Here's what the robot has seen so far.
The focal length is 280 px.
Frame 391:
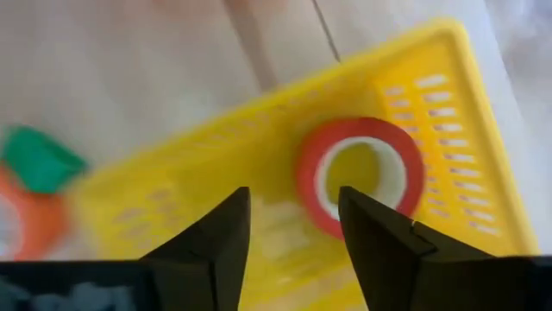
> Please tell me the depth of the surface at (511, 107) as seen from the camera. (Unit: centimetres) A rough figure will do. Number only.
16
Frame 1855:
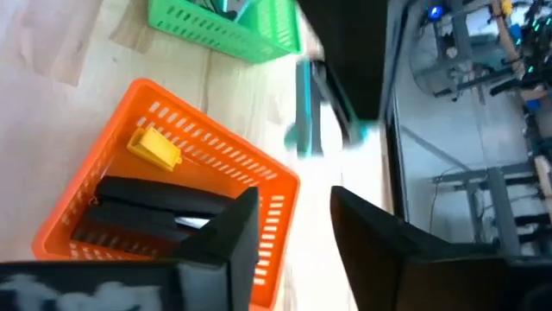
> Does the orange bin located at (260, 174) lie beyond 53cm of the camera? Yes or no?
no
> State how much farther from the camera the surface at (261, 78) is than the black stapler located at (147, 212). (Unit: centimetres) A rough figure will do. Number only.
14
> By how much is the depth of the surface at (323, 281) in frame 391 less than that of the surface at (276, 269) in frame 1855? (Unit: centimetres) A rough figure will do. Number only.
5
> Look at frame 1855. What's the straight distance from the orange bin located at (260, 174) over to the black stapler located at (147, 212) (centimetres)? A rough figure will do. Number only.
10
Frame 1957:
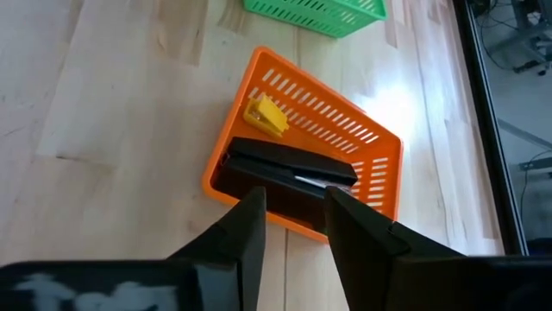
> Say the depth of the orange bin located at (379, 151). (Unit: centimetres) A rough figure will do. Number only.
25
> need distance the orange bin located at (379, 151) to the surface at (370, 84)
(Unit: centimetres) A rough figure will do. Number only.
12
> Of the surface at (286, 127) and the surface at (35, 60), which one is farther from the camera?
surface at (286, 127)
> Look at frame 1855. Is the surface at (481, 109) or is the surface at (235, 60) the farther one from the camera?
surface at (481, 109)
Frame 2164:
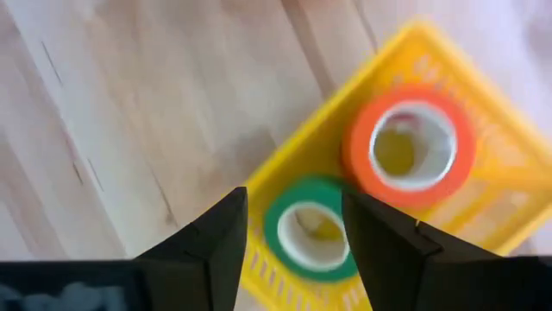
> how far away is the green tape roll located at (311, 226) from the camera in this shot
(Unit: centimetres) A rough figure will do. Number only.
18
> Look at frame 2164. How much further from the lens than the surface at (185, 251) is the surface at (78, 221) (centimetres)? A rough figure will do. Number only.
14
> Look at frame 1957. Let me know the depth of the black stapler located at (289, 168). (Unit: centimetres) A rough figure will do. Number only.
21
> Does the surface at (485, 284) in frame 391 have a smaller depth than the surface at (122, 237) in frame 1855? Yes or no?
yes
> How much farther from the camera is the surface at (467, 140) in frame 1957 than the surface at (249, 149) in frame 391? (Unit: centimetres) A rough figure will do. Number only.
26
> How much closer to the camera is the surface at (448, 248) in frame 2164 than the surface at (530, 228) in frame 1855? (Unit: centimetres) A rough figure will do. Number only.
281
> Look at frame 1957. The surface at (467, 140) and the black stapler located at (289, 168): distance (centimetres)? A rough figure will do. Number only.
35
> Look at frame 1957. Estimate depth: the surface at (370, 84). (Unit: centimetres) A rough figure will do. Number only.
34
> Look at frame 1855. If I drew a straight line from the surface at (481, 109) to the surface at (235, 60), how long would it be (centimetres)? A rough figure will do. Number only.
465
